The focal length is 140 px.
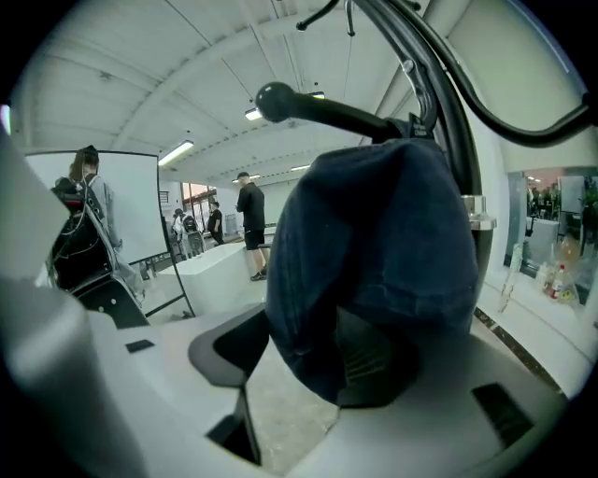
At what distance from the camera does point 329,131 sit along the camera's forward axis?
9.474ft

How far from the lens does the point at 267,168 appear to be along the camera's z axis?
14.090 ft

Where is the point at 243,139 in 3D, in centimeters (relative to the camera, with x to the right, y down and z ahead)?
(-124.7, -210.9, 259.9)

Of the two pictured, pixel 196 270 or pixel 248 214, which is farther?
pixel 248 214

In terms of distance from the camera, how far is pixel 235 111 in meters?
1.824

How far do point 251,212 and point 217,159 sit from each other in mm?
2695

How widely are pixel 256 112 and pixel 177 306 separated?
2.730 meters

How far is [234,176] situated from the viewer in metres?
4.276

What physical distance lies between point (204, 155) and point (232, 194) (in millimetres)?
1799

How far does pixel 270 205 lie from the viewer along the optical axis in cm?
478.7

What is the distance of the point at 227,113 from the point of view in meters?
1.812

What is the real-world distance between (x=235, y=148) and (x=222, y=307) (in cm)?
349.5

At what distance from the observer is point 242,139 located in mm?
2601

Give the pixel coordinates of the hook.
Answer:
(318,106)

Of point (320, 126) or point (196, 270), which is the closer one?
point (196, 270)

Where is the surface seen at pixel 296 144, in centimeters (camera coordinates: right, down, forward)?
(-10.8, -247.0, 339.1)

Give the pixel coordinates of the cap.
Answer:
(374, 252)

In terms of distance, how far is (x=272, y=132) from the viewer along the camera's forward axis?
253.3cm
